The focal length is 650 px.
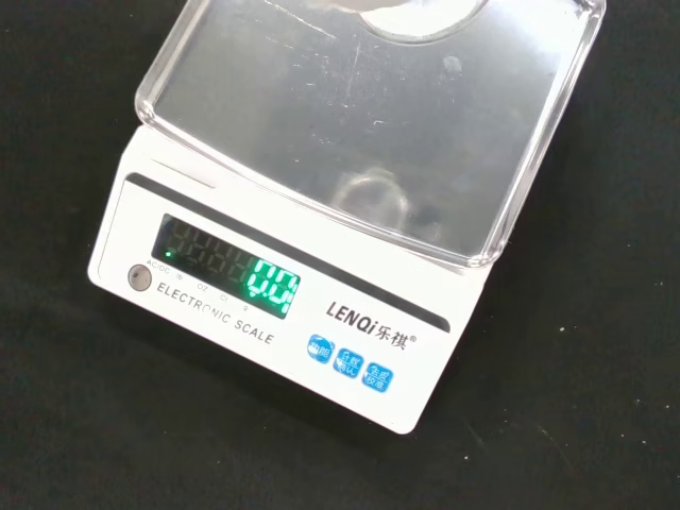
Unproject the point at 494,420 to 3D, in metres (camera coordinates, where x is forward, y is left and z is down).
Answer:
(0.354, -0.082, 0.089)

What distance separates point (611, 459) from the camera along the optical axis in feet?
1.15

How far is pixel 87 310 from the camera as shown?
36.4cm

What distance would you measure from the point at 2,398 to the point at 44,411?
0.079 ft

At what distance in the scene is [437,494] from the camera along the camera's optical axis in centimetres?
34.6

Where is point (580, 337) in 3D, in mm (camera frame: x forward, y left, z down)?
(364, -132, 45)

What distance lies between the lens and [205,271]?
33.2 centimetres

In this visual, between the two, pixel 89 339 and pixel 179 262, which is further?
pixel 89 339

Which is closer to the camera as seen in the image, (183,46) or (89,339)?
(183,46)

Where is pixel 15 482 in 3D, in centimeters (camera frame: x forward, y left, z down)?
(34.5, 17.3, 12.0)

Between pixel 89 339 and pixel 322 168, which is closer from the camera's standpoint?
pixel 322 168

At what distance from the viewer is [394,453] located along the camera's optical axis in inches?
13.78

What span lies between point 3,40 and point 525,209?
0.33 meters

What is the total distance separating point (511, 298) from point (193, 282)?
0.18m

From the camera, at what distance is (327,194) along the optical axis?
30.7 cm

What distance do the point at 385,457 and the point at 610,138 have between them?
0.746 feet

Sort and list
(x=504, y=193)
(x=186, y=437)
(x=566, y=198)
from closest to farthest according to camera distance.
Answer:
1. (x=504, y=193)
2. (x=186, y=437)
3. (x=566, y=198)

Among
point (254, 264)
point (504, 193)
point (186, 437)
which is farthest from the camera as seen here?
point (186, 437)

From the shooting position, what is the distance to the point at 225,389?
0.36m

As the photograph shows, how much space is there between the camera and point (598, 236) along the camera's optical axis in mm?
376

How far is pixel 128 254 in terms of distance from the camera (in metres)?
0.34

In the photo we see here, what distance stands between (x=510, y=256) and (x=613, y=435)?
110 mm

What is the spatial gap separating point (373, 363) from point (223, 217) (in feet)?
0.34
